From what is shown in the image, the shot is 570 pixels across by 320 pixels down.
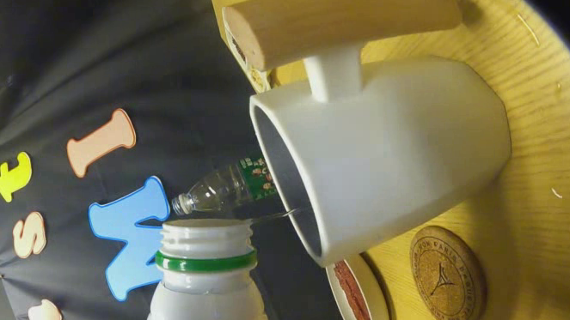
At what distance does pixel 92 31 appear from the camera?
2.599ft

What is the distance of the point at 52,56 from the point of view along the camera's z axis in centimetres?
78.3

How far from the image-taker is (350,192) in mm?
78

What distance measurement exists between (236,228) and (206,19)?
1059mm

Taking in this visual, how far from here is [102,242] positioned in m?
0.715

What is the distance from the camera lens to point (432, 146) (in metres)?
0.083

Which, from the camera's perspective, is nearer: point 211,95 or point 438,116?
point 438,116

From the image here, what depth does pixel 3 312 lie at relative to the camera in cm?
58.4

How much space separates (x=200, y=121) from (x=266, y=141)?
0.741 m

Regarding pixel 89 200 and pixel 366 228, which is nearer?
pixel 366 228

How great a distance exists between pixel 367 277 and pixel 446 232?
0.156 meters

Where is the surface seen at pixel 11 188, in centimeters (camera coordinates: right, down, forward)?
(-113.6, 6.3, 77.7)

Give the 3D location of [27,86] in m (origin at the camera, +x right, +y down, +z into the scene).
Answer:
(-1.022, -0.455, 0.796)

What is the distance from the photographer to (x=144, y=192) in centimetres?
76.7

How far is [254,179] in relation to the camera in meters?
0.343

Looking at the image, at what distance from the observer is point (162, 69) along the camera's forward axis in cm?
87.3

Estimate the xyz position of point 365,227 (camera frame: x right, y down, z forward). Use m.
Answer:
(0.025, 0.022, 0.081)

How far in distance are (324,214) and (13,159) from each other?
1.371 m

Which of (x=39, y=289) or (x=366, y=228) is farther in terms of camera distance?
(x=39, y=289)

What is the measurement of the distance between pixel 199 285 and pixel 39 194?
112.8 centimetres

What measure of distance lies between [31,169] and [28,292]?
1.974ft
